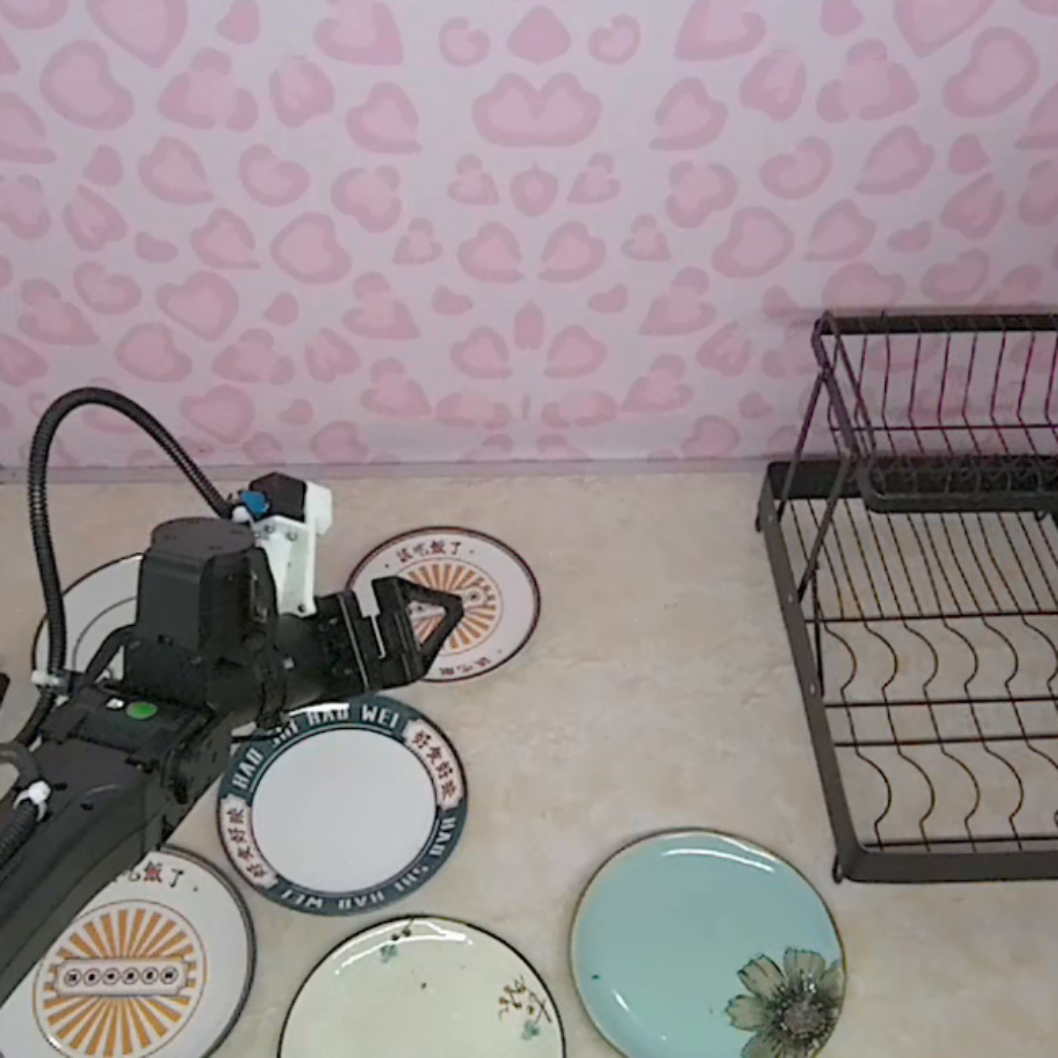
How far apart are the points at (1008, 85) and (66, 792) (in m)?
0.879
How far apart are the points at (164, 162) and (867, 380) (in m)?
0.685
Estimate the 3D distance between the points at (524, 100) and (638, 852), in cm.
60.2
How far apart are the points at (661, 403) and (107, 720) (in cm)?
72.9
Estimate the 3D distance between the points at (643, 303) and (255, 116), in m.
0.378
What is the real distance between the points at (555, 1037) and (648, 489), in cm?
56.1
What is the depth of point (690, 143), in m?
1.001
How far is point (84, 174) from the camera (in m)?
1.018
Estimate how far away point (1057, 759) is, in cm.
99.0
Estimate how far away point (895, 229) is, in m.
1.061
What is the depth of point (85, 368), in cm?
117.6
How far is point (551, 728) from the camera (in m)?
1.041
